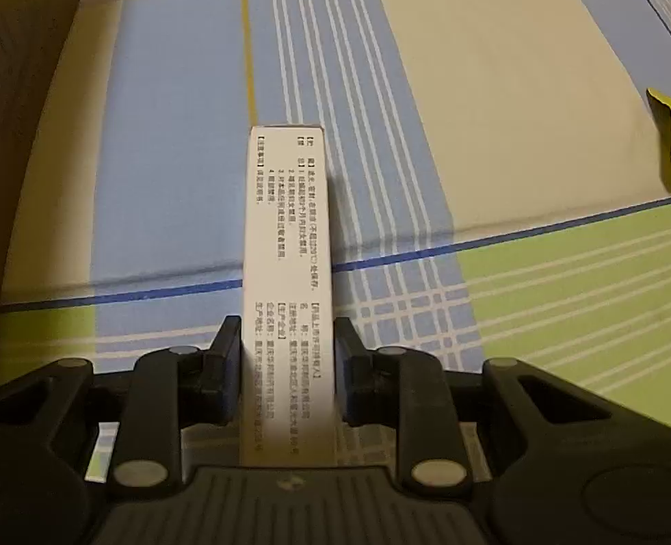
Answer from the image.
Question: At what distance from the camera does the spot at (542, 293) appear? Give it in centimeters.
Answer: About 19.9 cm.

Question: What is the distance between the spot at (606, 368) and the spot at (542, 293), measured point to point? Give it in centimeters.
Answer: My estimate is 4.4 cm.

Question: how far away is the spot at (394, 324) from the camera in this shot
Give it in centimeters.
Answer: About 18.8 cm.

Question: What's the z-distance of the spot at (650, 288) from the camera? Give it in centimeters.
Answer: The depth is 20.4 cm.

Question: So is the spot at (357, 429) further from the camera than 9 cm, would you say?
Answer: Yes

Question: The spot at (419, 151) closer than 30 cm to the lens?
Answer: Yes

